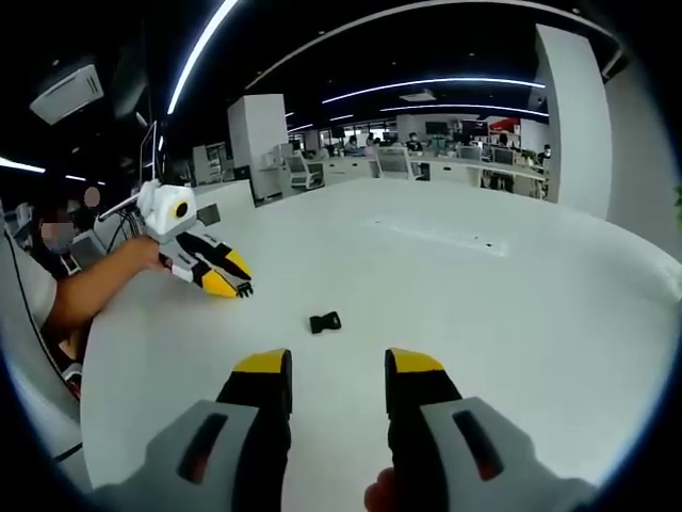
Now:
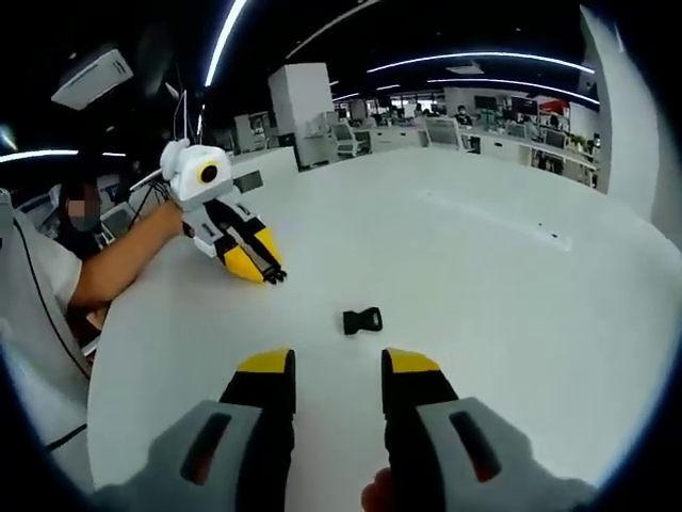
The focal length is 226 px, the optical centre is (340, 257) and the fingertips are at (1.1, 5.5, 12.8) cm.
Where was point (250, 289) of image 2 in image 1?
[224, 304]
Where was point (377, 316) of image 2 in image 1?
[336, 318]
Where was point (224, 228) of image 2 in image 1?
[197, 256]
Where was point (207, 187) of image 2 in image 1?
[179, 221]
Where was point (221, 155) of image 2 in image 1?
[190, 193]
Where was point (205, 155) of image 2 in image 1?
[177, 194]
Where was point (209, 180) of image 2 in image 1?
[181, 216]
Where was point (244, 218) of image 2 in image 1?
[213, 244]
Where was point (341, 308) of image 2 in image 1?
[308, 314]
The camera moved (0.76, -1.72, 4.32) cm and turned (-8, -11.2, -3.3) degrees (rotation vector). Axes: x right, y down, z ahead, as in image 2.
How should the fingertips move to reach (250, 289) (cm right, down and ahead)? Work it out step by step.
In image 1: (224, 304)
Lens distortion: too large to triangulate
Depth by eye ≈ 22.9 cm
Right of the camera ≈ -9.6 cm
Down from the camera ≈ 3.4 cm
From the fingertips = (right, down, depth) - fingertips = (-9.6, 3.4, 22.9) - (1.1, 5.5, 12.8) = (-10.7, -2.1, 10.1) cm
Between the fingers? no
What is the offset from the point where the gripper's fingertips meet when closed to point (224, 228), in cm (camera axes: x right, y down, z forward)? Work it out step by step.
In image 1: (197, 256)
Lens distortion: too large to triangulate
Depth by eye ≈ 24.2 cm
Right of the camera ≈ -13.8 cm
Down from the camera ≈ -3.5 cm
From the fingertips = (right, down, depth) - fingertips = (-13.8, -3.5, 24.2) - (1.1, 5.5, 12.8) = (-14.9, -9.0, 11.4) cm
Between the fingers? no
